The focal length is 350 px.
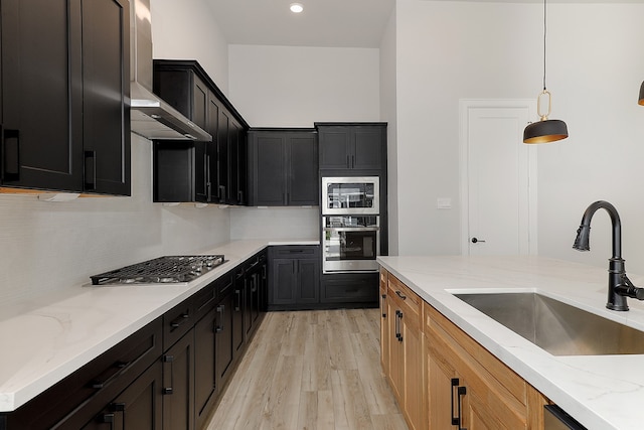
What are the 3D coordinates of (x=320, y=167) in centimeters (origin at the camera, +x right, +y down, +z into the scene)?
(-2, -61, 450)

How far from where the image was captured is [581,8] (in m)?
3.99

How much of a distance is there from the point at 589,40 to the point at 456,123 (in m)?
1.82

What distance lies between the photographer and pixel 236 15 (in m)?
4.26

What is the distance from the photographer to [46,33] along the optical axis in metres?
1.10

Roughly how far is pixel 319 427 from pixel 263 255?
2363 mm

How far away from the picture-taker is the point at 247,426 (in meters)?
2.10

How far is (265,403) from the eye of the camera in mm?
2363

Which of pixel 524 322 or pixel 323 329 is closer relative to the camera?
pixel 524 322

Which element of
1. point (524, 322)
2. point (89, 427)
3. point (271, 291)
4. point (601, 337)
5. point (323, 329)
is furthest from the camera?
point (271, 291)

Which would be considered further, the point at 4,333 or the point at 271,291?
the point at 271,291

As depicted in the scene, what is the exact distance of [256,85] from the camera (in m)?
5.12

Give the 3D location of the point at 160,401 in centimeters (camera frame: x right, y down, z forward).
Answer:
(-65, 75, 141)

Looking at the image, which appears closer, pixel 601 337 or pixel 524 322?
pixel 601 337

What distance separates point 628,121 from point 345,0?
11.5 ft

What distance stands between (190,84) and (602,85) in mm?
4453

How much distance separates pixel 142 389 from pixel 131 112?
4.29 ft

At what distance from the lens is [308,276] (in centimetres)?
455

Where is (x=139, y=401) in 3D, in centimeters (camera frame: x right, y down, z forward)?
(-65, 66, 125)

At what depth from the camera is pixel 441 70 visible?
3945 mm

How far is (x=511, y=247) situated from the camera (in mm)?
3959

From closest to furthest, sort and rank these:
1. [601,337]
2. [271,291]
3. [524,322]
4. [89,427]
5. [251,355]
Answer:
[89,427]
[601,337]
[524,322]
[251,355]
[271,291]

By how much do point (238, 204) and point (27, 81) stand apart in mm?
3192
